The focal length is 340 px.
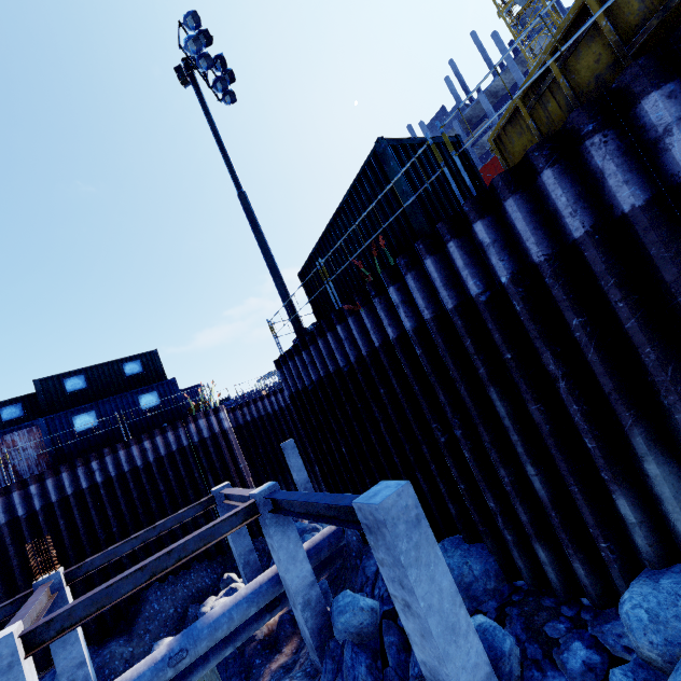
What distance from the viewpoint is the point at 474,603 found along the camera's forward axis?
5.95 m

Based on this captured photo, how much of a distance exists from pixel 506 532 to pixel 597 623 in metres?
1.46

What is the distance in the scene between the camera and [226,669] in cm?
1014

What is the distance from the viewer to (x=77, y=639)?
9.44m

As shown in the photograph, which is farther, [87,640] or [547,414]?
[87,640]

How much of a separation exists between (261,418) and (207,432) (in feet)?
19.5

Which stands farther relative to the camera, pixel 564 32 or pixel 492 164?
pixel 492 164

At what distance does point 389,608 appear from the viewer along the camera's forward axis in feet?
23.0

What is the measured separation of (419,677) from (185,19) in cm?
1787

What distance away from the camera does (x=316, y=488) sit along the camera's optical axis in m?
23.0

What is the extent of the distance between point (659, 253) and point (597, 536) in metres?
3.75

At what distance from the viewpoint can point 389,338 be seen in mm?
7054

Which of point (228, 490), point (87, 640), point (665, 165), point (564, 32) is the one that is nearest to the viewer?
point (665, 165)

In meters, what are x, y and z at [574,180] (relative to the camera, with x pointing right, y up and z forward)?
(2.70, 1.85, 3.97)

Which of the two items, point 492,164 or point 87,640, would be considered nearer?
point 87,640

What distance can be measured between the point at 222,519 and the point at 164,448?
32.4ft

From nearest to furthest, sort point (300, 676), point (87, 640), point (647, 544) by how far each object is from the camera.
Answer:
point (647, 544) → point (300, 676) → point (87, 640)

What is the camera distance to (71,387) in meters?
19.0

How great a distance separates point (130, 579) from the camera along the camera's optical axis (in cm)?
686

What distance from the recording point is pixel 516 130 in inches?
249

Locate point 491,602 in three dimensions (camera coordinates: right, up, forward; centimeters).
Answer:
(257, -446, 586)

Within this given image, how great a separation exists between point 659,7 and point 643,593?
6.63 metres

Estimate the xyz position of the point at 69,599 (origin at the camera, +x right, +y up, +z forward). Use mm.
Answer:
(-7643, -7304, 9732)
